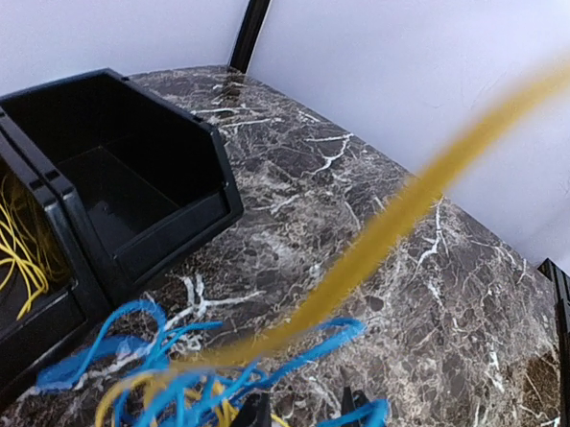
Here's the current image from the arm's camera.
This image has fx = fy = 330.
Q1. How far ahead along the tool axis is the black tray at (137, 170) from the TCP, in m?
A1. 0.198m more.

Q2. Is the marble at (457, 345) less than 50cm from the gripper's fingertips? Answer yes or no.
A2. yes

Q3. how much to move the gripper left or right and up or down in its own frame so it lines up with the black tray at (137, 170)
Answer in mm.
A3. Go 145mm left and 30mm up.

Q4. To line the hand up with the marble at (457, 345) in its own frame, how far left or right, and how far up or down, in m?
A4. Shift 0.134m right and 0.106m down.

